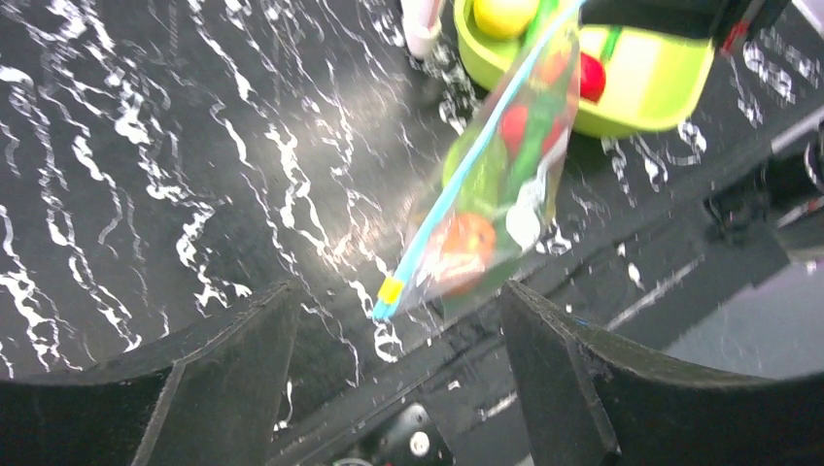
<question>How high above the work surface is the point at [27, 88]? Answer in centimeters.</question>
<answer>approx. 0.0 centimetres</answer>
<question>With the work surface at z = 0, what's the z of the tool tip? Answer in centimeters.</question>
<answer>approx. 29.3 centimetres</answer>
